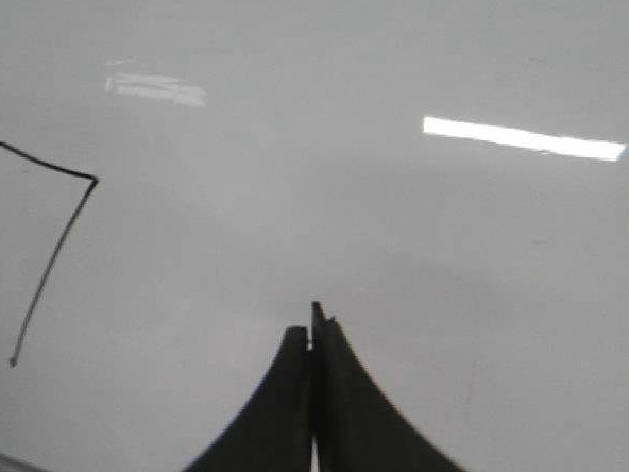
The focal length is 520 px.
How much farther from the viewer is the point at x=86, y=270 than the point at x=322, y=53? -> 6.9cm.
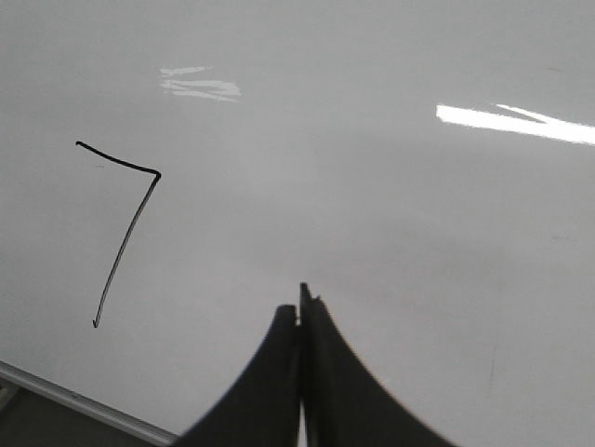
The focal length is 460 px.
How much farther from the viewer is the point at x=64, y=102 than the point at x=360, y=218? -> 7.7cm.
